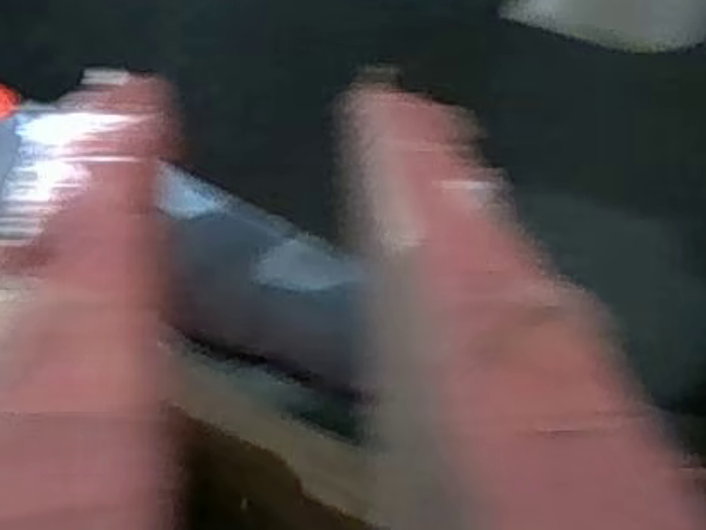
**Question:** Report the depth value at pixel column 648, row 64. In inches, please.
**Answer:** The depth is 7.8 in.

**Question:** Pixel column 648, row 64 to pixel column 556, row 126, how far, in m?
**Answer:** Approximately 0.020 m.

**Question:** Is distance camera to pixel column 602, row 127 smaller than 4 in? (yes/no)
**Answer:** no

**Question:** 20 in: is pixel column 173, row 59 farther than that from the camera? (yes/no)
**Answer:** no

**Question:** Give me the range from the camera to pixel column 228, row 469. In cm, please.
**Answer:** 50.4 cm from the camera.

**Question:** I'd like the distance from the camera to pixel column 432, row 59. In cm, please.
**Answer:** 20.8 cm or so.

